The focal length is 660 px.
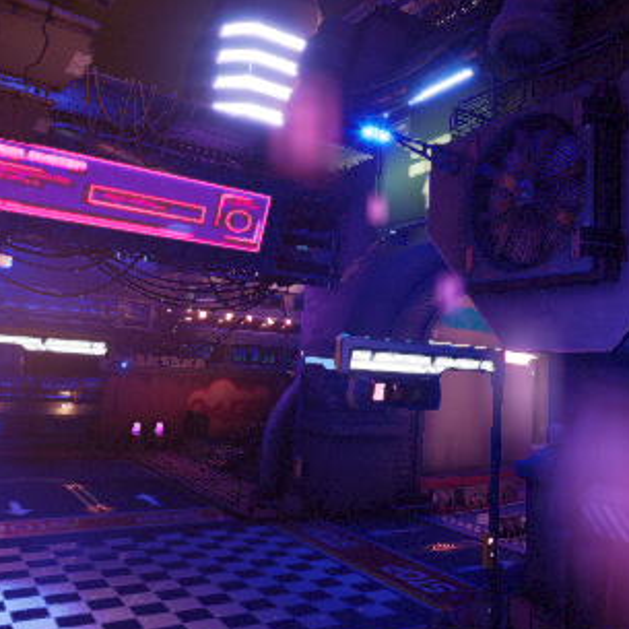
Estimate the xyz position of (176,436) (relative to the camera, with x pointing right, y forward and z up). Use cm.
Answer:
(-982, 5256, -875)

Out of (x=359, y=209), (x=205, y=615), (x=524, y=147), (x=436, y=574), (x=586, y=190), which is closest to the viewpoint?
(x=586, y=190)

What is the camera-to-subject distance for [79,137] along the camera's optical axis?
26585 mm

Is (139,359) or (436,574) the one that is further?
(139,359)

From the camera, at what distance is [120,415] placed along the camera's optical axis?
50752 mm

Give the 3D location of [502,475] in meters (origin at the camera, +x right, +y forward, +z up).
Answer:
(11.36, 39.22, -9.42)

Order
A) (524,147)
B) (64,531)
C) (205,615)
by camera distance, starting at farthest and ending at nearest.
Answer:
(64,531), (205,615), (524,147)

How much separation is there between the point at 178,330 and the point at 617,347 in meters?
46.0

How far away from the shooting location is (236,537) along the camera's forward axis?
90.4 feet

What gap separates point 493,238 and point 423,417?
1991 cm

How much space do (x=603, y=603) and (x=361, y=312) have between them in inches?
753

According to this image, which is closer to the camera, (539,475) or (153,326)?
(539,475)

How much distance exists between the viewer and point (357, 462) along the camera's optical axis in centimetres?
3243

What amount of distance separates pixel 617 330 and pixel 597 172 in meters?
3.36

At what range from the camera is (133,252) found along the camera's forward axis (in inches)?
1132

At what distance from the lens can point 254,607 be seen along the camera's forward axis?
19844 mm

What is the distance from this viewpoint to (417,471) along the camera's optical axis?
112 feet

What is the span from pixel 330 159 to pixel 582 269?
18.1 m

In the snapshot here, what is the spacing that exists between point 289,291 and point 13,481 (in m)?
25.9

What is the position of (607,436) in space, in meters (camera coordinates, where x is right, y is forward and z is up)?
(7.60, 16.50, -3.10)

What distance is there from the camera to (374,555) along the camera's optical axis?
999 inches

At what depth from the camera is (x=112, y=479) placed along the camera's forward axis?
129 feet

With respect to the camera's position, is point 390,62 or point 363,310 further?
point 390,62
